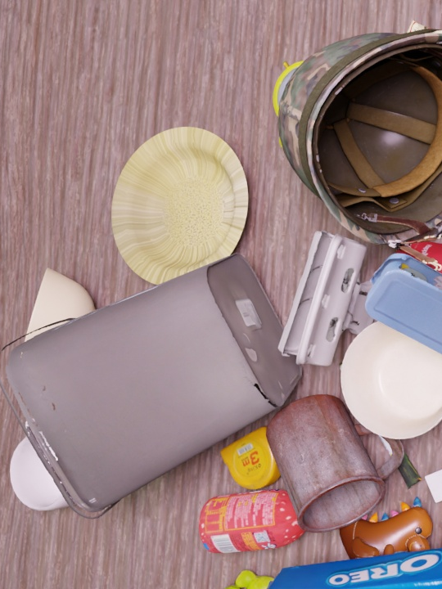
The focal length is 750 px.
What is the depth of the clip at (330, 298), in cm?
73.9
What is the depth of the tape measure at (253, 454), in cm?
81.5
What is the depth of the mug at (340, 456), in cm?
74.0
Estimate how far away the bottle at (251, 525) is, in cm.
78.8
